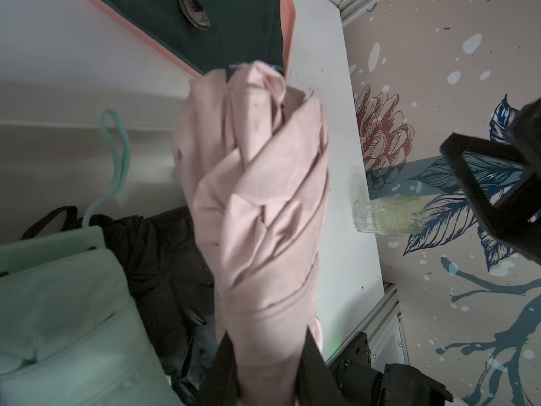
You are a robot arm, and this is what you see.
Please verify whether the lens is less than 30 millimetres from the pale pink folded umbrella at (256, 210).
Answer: No.
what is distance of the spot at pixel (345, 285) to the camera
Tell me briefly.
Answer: About 470 millimetres from the camera.
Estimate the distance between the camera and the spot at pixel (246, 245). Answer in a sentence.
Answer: The spot at pixel (246, 245) sits about 65 millimetres away.
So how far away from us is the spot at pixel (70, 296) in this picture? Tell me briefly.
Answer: Roughly 109 millimetres from the viewpoint.
